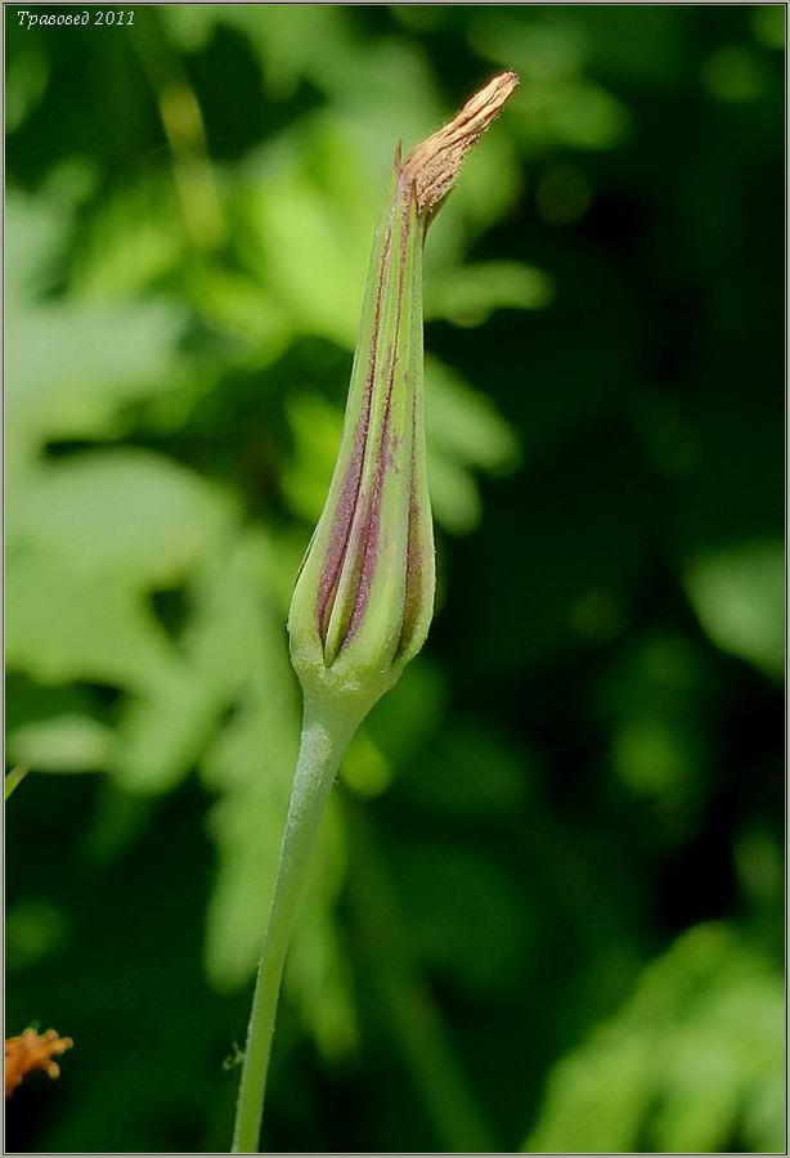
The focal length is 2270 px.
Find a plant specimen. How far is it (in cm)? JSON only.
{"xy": [364, 543], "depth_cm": 14.7}
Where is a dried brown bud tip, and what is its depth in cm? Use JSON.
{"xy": [454, 143], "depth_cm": 14.2}
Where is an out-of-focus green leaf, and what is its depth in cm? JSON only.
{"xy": [486, 291], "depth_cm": 29.6}
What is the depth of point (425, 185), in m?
0.139
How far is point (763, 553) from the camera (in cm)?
35.0
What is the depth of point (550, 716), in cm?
38.0
